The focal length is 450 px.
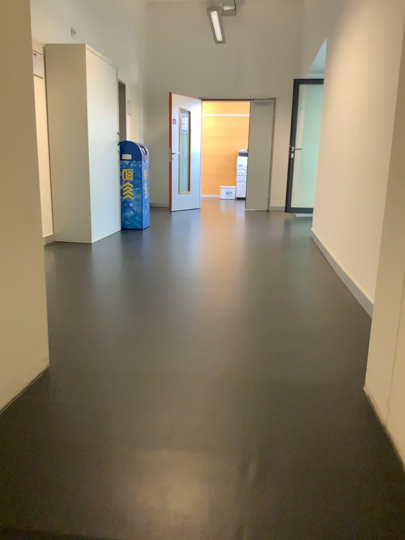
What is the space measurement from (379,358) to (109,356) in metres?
1.07

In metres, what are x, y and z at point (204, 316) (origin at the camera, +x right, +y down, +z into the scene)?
(0.02, 0.29, 2.44)

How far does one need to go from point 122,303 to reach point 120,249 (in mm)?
1792

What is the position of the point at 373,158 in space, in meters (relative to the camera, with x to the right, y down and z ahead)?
(1.00, -0.61, 2.60)

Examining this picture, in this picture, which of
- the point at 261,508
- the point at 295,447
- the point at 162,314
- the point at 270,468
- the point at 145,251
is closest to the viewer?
the point at 261,508

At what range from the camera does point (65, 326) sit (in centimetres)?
222

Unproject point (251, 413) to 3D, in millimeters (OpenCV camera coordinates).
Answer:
(163, 494, 1481)

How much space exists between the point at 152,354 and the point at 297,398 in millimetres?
661

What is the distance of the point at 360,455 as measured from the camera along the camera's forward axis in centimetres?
127

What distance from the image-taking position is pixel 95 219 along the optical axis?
474cm

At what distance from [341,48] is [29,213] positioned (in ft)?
10.4

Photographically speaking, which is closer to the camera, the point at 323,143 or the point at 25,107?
the point at 25,107

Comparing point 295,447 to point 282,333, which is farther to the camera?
point 282,333

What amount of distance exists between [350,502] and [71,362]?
1165 millimetres

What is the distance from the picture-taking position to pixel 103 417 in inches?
56.1

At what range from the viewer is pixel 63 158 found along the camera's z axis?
14.5 feet

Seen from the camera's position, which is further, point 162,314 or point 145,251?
point 145,251

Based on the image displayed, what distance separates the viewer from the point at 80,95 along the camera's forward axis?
434 cm

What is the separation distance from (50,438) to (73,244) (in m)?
3.44

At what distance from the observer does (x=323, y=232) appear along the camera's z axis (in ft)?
13.6

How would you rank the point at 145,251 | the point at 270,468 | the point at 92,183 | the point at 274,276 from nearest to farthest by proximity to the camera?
the point at 270,468 → the point at 274,276 → the point at 145,251 → the point at 92,183

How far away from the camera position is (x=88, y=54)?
4.41 metres

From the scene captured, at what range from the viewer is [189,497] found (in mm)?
1095
